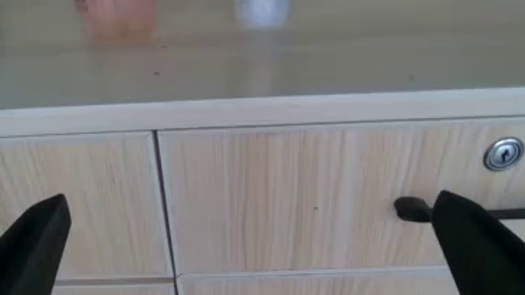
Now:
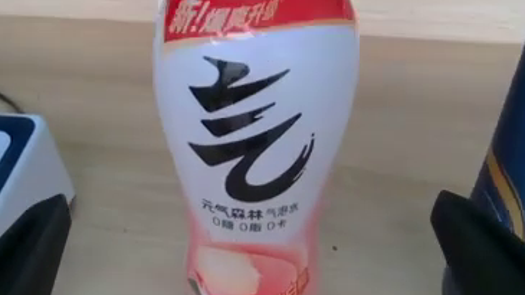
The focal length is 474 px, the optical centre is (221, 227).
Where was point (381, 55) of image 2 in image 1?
out of view
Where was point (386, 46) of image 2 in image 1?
out of view
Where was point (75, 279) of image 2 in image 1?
out of view
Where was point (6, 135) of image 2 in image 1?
out of view
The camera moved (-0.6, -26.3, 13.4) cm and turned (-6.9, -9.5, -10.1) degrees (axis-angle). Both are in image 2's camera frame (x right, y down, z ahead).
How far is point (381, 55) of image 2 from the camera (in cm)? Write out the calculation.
Match in image 1: out of view, so can't triangulate
Depth ≈ 42.7 cm
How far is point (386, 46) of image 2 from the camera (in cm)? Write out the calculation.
Match in image 1: out of view, so can't triangulate
Depth ≈ 43.7 cm
